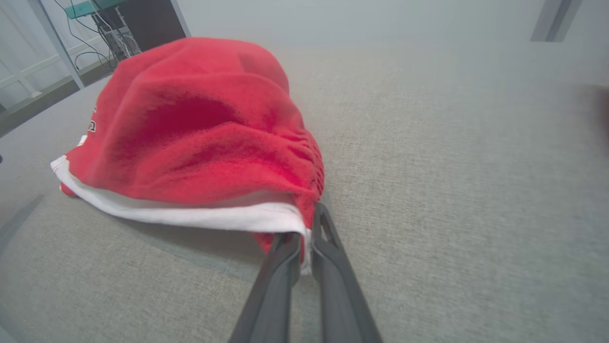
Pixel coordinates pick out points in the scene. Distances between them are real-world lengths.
What's the as-the-crow-flies distance from the spot at pixel 442,199 to the spot at pixel 121,42? Answer: 1829 millimeters
Along the viewing direction, how far away is the spot at pixel 505,84? Answer: 210 millimeters
For this image, determine the depth of the spot at pixel 82,298. Answer: 148 millimeters
Distance of the spot at pixel 121,42 from the lens? Answer: 1376 millimeters
How far apart, point to point, are the spot at pixel 555,299 and the spot at pixel 470,52? Answer: 269 millimeters
